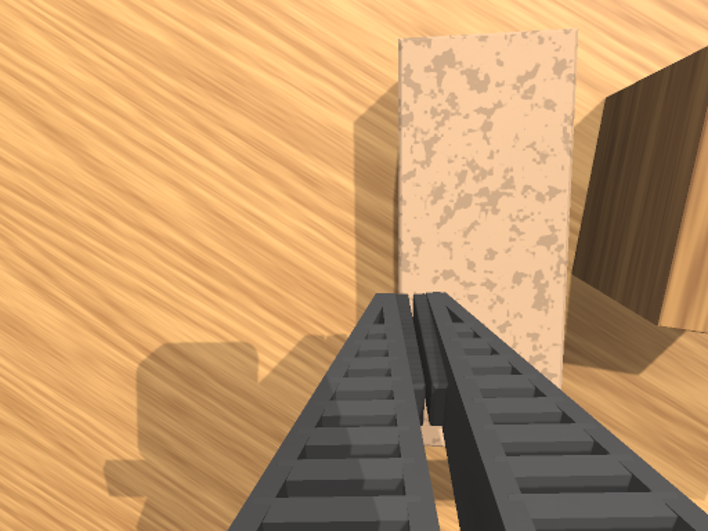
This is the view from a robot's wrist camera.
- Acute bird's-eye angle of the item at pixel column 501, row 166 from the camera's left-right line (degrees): 89°
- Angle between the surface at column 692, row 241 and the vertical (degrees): 90°
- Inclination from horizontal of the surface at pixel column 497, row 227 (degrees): 0°
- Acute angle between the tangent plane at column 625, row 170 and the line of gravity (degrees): 0°
